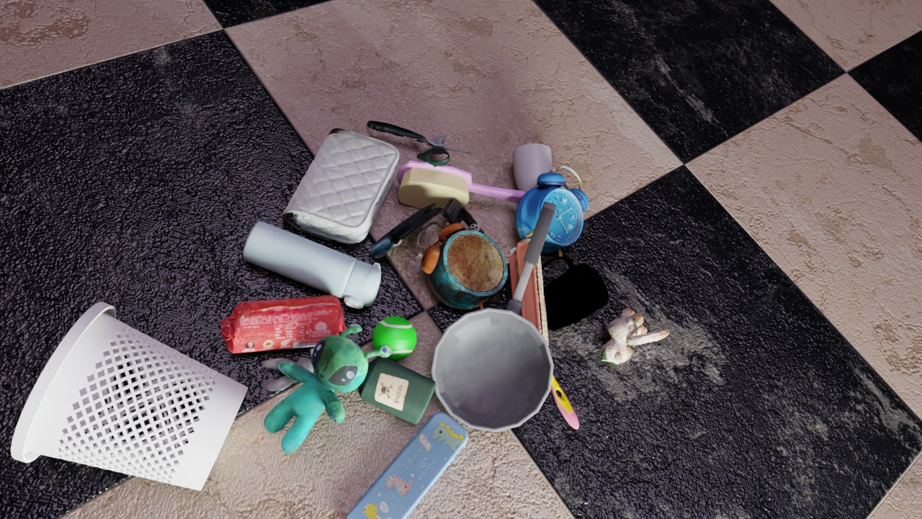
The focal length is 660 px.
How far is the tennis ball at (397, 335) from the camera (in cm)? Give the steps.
Endpoints: (371, 338), (416, 338)
Physical size: about 6.7 cm
Size in pixels = 416 - 371 = 45 px
Depth = focal length * physical size / size in pixels = 660 * 6.7 / 45 = 98.3 cm
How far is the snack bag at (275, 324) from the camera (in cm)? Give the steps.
Endpoints: (221, 328), (344, 319)
Physical size: about 17.5 cm
Size in pixels = sqrt((344 - 221)^2 + (328 - 319)^2) = 123 px
Depth = focal length * physical size / size in pixels = 660 * 17.5 / 123 = 93.9 cm
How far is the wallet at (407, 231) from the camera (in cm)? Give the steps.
Endpoints: (370, 256), (436, 205)
Physical size: about 13.3 cm
Size in pixels = sqrt((436 - 370)^2 + (256 - 205)^2) = 83 px
Depth = focal length * physical size / size in pixels = 660 * 13.3 / 83 = 105.8 cm
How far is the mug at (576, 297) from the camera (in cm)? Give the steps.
Endpoints: (563, 257), (563, 327)
Physical size: about 11.5 cm
Size in pixels = 327 - 257 = 70 px
Depth = focal length * physical size / size in pixels = 660 * 11.5 / 70 = 108.4 cm
